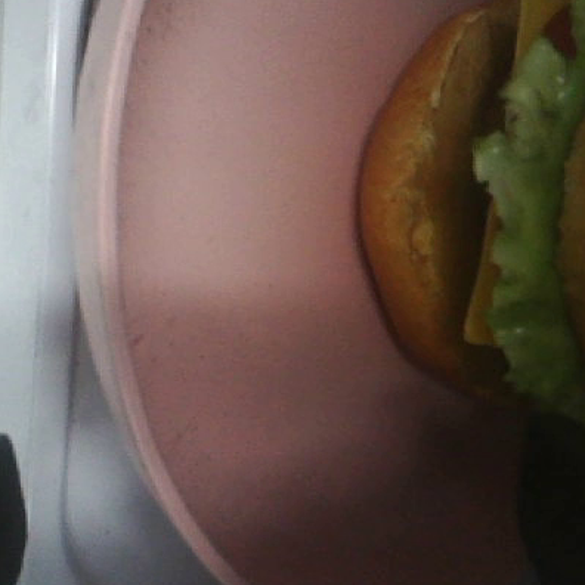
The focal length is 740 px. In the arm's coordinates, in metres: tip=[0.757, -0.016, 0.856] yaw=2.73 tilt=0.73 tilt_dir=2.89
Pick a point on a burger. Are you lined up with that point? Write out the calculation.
Burger: at (544, 183)
Going straight down, the gripper lands at: (151, 414)
Offset right in the picture: about 0.059 m
Offset up in the picture: about 0.044 m
Picture right, in the arm's axes = (cos(yaw), sin(yaw)) = (cos(2.73), sin(2.73)) = (-0.916, 0.400)
Picture up, in the arm's axes = (-sin(yaw), cos(yaw)) = (-0.400, -0.916)
Move = offset right * picture right + offset up * picture up = 0.059 * (-0.916, 0.400) + 0.044 * (-0.400, -0.916) = (-0.072, -0.017) m
New position = tip + move = (0.757, -0.016) + (-0.072, -0.017) = (0.685, -0.033) m
Length of the move = sqrt((-0.072)^2 + (-0.017)^2) = 0.074 m
Lined up (within 0.02 m)? 0.074 >= 0.02, so no
